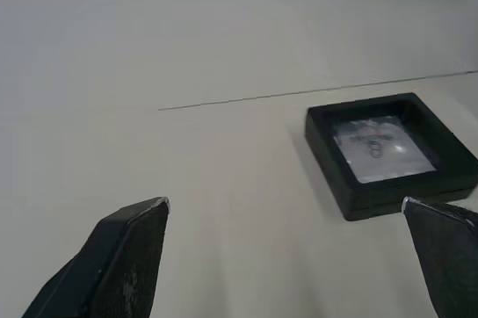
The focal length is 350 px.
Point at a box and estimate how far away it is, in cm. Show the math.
Pixel: (382, 150)
Opposite edges: (321, 166), (457, 138)
Apparent size = sqrt((457 - 321)^2 + (166 - 138)^2) = 139 px
Real size ≈ 7.2 cm
Depth = focal length * real size / apparent size = 350 * 7.2 / 139 = 18.1 cm
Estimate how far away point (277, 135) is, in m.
0.221
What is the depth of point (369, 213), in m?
0.169
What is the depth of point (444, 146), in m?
0.179
